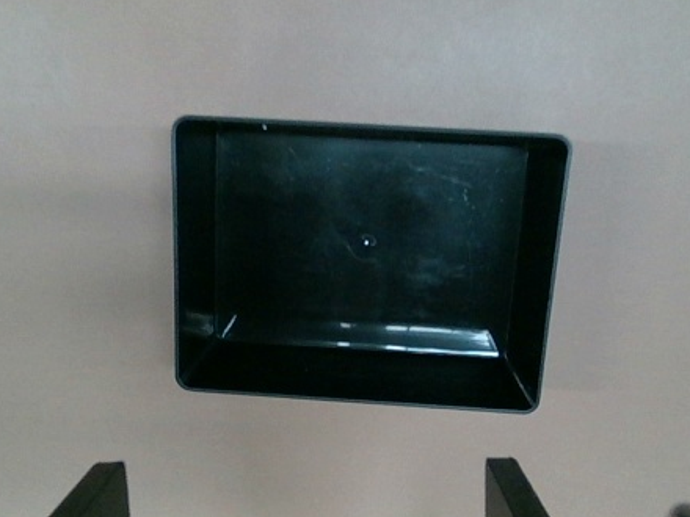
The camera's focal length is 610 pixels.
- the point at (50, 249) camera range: 62cm
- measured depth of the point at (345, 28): 55cm
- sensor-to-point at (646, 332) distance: 60cm
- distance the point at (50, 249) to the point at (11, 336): 11cm
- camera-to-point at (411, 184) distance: 58cm
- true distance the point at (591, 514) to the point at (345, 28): 56cm
